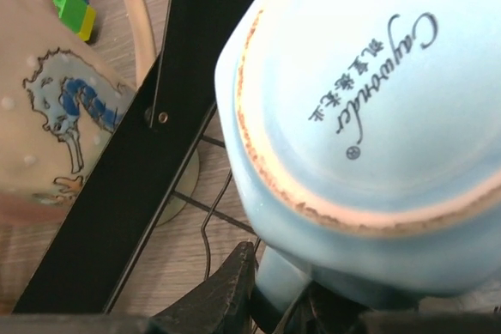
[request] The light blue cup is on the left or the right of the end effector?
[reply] Right.
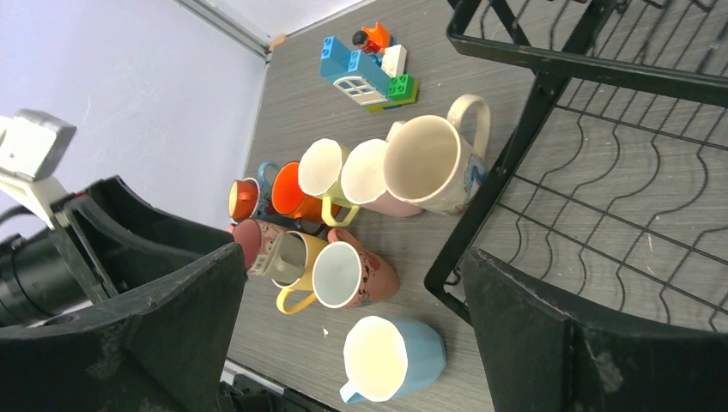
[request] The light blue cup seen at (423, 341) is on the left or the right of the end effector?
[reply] Right.
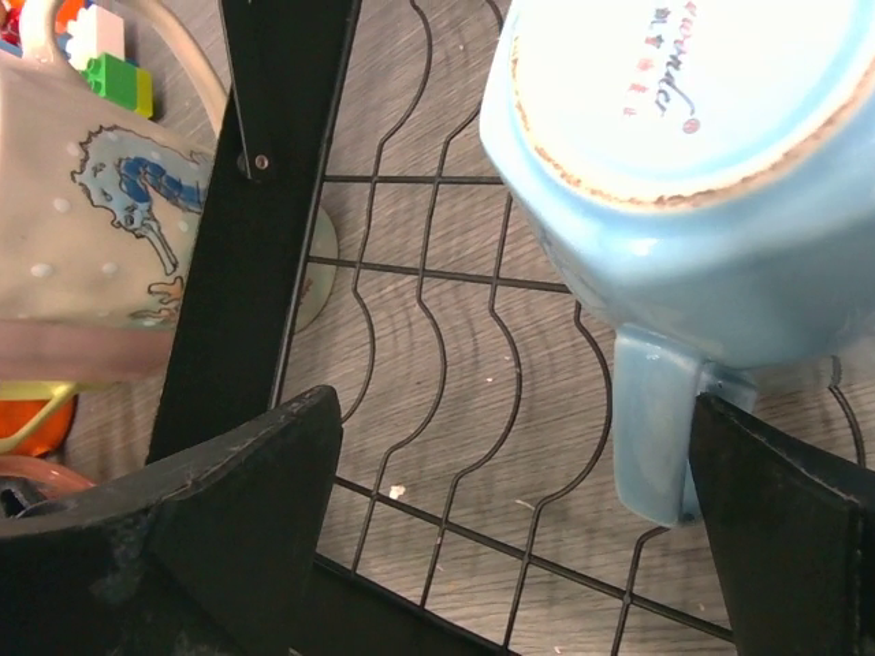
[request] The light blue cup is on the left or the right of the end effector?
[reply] Right.
